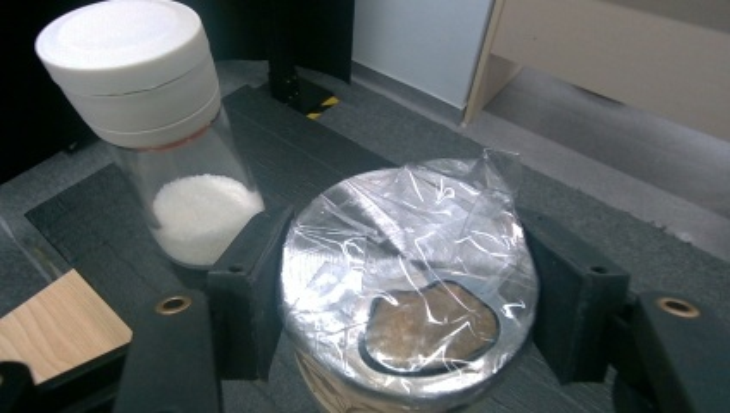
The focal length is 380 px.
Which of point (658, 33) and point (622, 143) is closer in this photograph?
point (658, 33)

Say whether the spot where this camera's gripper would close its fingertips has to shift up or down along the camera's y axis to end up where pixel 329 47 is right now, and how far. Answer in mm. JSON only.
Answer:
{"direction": "up", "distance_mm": 667}

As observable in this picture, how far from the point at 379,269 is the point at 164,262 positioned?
8.88 inches

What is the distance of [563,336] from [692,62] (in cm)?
143.4

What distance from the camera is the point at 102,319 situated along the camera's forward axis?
1.590ft

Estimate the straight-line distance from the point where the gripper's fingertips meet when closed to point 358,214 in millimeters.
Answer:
22

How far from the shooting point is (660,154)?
5.268 ft

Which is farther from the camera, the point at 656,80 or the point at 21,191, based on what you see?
the point at 21,191

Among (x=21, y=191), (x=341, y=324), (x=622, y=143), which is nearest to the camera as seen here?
(x=341, y=324)

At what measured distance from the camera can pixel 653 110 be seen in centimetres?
123.3

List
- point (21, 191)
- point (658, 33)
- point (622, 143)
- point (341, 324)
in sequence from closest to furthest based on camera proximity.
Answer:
point (341, 324), point (658, 33), point (21, 191), point (622, 143)

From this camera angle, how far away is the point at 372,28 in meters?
1.74

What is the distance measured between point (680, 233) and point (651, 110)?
1.535ft

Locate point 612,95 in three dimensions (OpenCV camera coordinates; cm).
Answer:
(85.9, -38.9, 129.3)

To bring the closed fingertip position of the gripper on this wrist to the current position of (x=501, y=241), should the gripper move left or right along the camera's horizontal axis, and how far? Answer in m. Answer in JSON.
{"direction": "right", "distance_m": 0.023}

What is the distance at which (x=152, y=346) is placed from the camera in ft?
0.20

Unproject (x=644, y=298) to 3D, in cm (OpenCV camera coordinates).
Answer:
(5.2, 1.7, 7.0)

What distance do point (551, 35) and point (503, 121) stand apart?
48.5 centimetres

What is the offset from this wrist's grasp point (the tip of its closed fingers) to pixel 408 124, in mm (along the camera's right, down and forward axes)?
(194, -386, 1613)

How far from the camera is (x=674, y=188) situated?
4.852 feet

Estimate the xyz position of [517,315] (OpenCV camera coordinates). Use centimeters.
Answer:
(3.3, 2.3, 8.0)

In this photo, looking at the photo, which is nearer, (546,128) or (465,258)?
(465,258)

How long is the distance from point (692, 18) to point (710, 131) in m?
0.36

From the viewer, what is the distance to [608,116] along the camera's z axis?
177.0 cm

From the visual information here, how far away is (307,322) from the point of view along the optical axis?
79mm

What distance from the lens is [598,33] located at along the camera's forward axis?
1202 millimetres

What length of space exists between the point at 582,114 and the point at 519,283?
202.3cm
